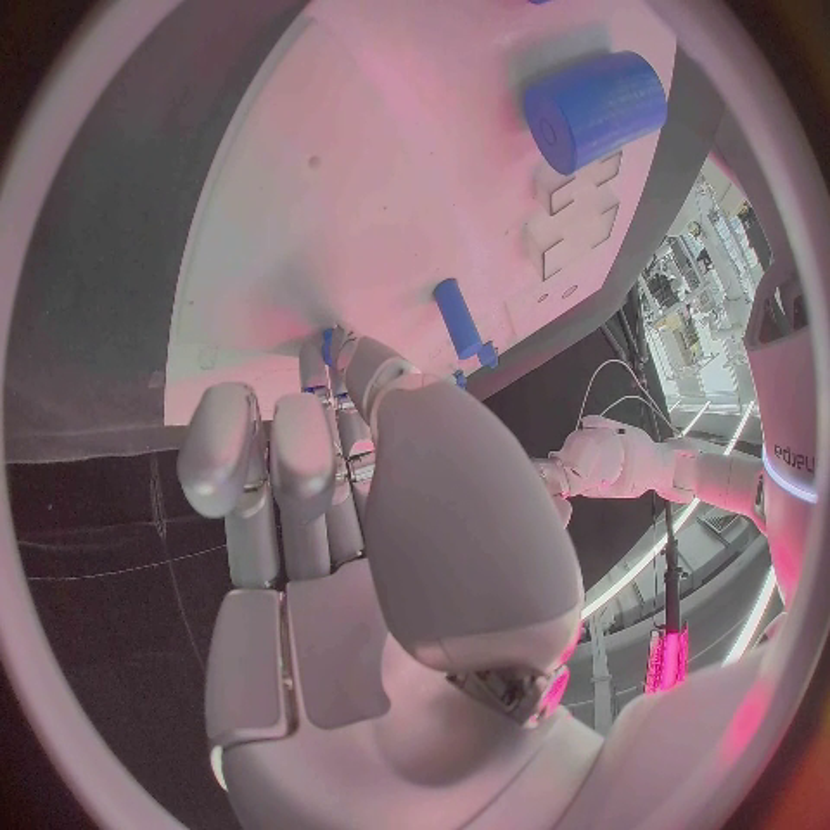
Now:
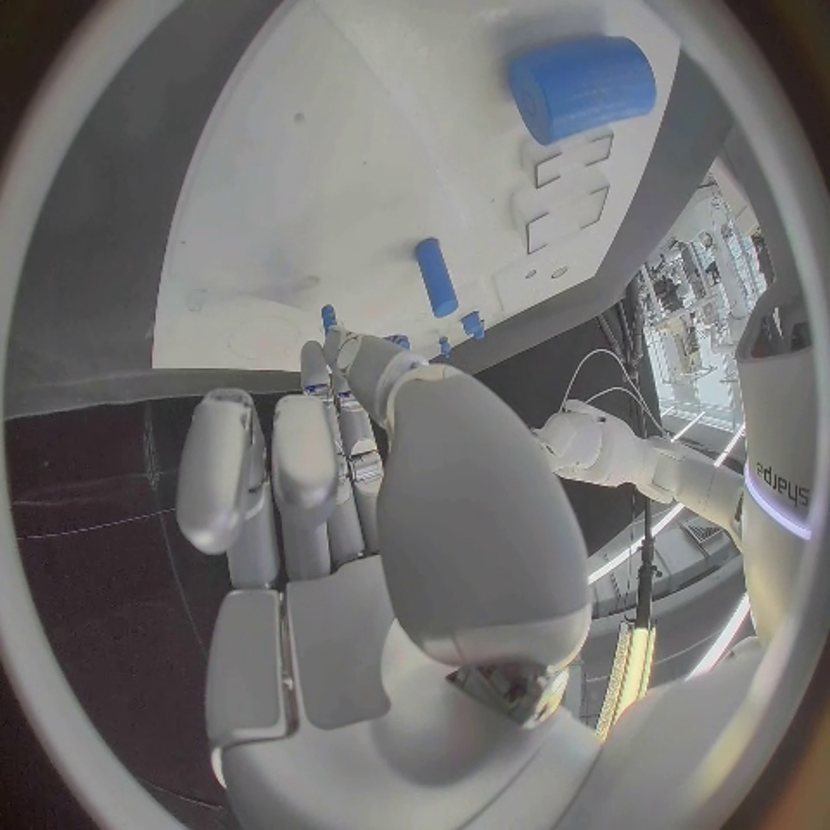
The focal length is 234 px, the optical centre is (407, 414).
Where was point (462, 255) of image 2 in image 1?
[477, 288]
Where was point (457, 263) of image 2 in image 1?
[472, 297]
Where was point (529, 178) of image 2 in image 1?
[544, 206]
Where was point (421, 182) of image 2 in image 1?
[439, 220]
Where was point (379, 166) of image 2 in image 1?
[398, 207]
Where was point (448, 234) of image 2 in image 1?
[464, 270]
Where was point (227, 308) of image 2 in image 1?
[241, 361]
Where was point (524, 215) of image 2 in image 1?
[539, 243]
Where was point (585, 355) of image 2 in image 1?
[596, 368]
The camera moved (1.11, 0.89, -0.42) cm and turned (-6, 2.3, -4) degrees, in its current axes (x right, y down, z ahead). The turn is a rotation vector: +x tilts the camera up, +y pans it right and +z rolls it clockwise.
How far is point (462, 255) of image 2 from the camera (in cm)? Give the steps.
Match in image 1: (477, 288)
Lens distortion: too large to triangulate
Estimated depth ≈ 16.8 cm
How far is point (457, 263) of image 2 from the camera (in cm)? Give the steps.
Match in image 1: (472, 297)
Lens distortion: too large to triangulate
Estimated depth ≈ 17.6 cm
